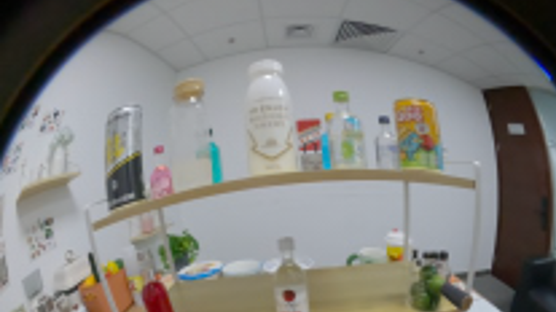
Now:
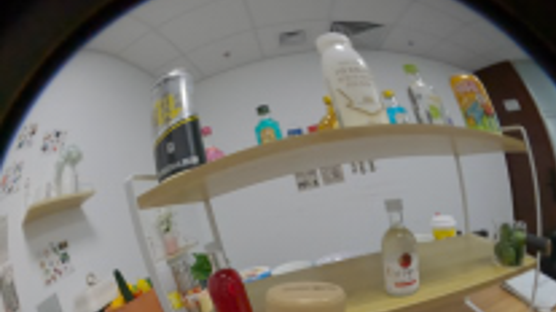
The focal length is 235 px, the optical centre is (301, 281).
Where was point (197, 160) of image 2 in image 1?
[136, 195]
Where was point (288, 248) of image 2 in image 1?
[261, 238]
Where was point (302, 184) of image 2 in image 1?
hidden
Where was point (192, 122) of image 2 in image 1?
[134, 159]
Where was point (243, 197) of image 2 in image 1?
hidden
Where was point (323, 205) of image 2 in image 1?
[301, 200]
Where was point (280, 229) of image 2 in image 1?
[256, 218]
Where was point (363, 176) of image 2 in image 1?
hidden
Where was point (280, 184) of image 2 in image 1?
hidden
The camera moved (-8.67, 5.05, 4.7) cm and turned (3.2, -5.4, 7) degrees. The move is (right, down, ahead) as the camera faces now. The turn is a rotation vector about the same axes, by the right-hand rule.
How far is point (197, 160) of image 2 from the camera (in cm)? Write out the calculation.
In image 1: (136, 195)
Lens distortion: too large to triangulate
Estimated depth ~ 18.6 cm
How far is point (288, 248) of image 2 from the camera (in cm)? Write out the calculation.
In image 1: (261, 238)
Lens distortion: small
Without the rotation = (261, 238) rotated by (-3.2, 5.4, -7) degrees = (280, 256)
Parallax in x = 280 - 288 = -8 px, too small to triangulate
Estimated depth ~ 206.6 cm
